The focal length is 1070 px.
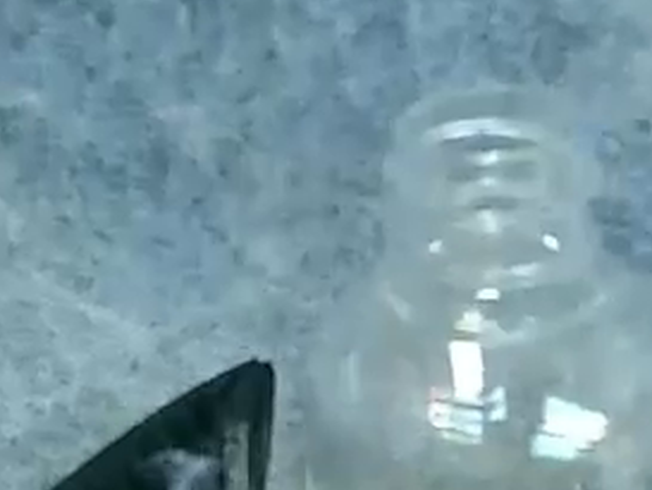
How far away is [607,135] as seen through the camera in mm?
117

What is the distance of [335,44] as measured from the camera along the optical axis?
116mm

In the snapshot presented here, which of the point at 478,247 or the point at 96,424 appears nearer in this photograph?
the point at 478,247

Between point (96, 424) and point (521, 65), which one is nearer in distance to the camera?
point (521, 65)

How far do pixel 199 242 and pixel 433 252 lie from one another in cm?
2.9

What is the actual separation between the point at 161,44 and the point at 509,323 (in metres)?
0.050

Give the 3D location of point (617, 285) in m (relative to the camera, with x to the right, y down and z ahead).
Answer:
(0.033, 0.005, 0.122)

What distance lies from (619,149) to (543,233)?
13mm

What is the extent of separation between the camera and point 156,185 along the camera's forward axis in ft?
0.416

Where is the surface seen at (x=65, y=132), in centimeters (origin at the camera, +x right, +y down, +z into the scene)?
(-3.0, -1.3, 12.5)

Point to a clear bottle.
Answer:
(497, 340)

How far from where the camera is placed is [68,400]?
145mm

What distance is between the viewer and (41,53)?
0.396 feet

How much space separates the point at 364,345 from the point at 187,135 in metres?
0.033

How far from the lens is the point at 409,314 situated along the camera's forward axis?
0.126 meters

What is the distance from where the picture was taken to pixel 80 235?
13.2cm

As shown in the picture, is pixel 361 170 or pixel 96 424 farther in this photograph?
pixel 96 424

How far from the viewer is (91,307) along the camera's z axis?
0.448 ft
